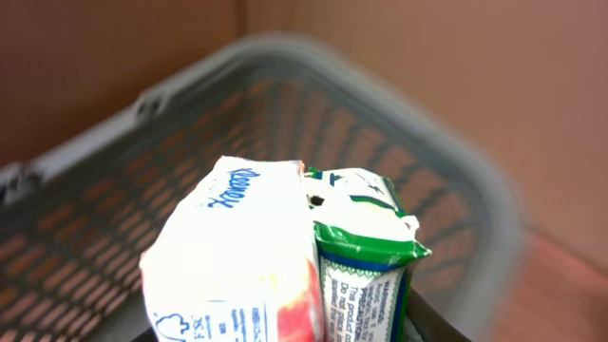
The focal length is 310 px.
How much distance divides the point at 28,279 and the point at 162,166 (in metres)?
0.141

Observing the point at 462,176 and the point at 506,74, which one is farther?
the point at 506,74

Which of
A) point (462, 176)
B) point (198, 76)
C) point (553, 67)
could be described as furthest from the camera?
point (553, 67)

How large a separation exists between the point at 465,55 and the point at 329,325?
45.3 cm

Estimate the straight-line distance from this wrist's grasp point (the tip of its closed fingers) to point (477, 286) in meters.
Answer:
0.177

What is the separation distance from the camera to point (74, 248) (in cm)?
27.5

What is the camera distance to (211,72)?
0.302 metres

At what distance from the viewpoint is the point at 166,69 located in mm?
425

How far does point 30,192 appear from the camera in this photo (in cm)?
21.6

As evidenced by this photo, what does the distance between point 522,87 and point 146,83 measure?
1.641 feet

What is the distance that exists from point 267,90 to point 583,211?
0.514 metres

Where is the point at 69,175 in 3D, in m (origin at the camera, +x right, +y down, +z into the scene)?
(-0.179, 0.002, 0.233)

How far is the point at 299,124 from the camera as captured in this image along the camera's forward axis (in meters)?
0.400

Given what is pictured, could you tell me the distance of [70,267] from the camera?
0.931 feet

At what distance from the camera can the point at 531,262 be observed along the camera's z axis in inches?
20.47

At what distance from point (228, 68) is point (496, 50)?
33.4cm

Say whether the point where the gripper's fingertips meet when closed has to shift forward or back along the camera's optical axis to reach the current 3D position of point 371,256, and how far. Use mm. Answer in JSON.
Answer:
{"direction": "back", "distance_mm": 36}

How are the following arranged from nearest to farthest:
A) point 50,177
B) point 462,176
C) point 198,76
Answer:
point 50,177
point 462,176
point 198,76

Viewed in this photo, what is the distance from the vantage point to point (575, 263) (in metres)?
0.527

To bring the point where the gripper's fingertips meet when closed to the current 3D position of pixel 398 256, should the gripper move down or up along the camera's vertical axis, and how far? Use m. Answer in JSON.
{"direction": "up", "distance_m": 0.018}

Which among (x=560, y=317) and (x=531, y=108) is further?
(x=560, y=317)

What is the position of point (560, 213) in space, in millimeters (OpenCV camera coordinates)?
(419, 67, 498)

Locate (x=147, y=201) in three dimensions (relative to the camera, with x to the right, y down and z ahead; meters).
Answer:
(-0.163, 0.031, 0.318)

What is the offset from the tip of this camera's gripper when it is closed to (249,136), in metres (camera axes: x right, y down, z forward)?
(-0.071, -0.080, 0.308)

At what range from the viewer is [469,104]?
461mm

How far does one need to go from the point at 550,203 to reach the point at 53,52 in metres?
0.705
